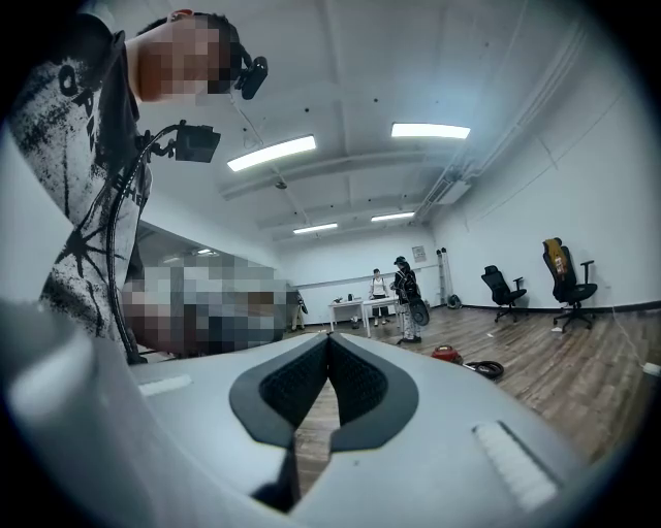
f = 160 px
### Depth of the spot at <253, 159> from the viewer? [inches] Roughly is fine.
It's 68 in away.

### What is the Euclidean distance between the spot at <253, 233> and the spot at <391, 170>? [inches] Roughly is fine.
About 157 in, straight-line.

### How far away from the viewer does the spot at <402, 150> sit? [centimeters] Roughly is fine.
Close to 259 cm.

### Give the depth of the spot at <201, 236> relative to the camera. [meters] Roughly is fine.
2.41 m or so.

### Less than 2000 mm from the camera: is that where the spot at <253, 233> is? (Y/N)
N

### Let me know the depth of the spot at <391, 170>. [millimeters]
About 3131 mm from the camera.

